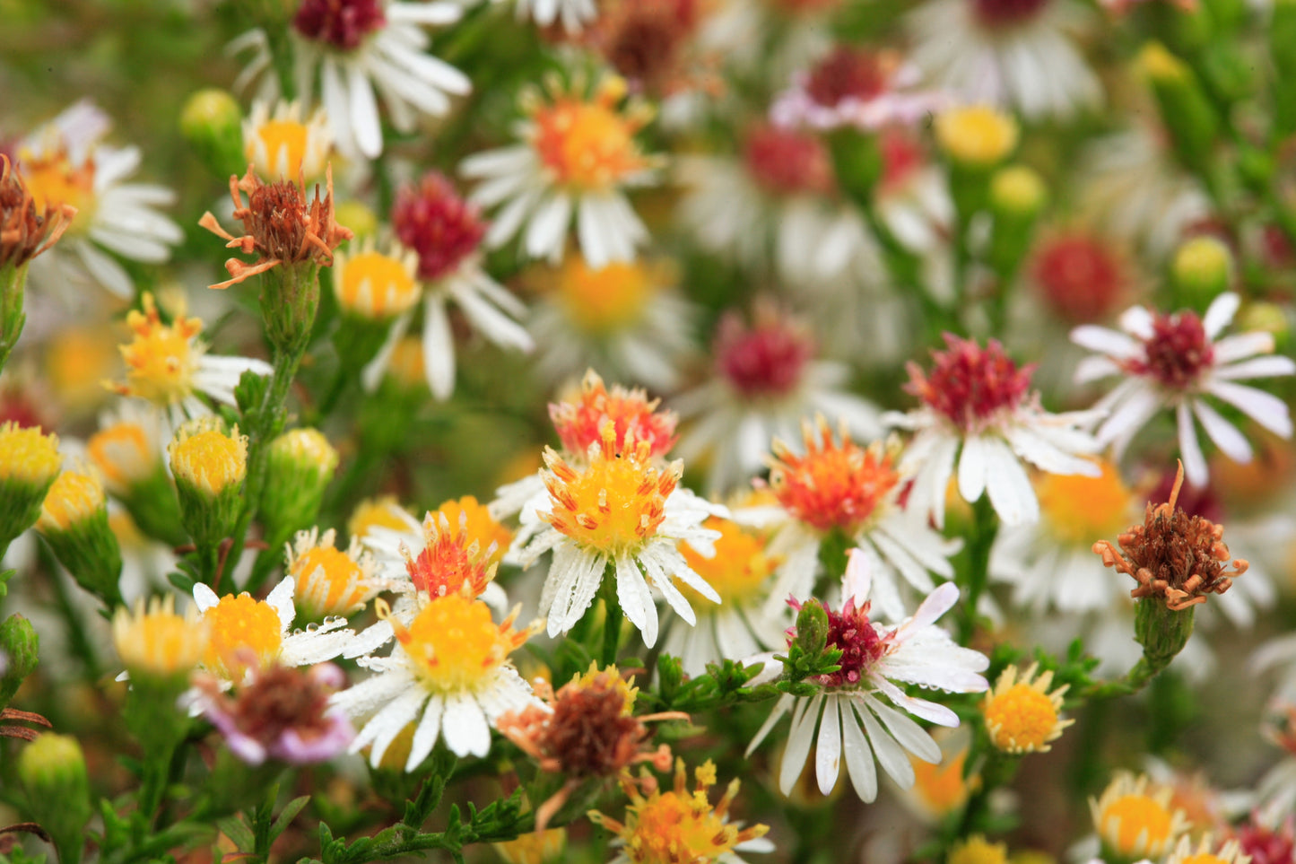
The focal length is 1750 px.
Q: What's the camera's distance to the yellow flower center at (609, 496) in millimetres?
A: 108
Q: What's the camera's distance to the white daisy-like flower at (874, 688) in millimetres?
A: 107
Q: What's the camera's distance to the surface at (811, 664) in millimetres?
A: 103
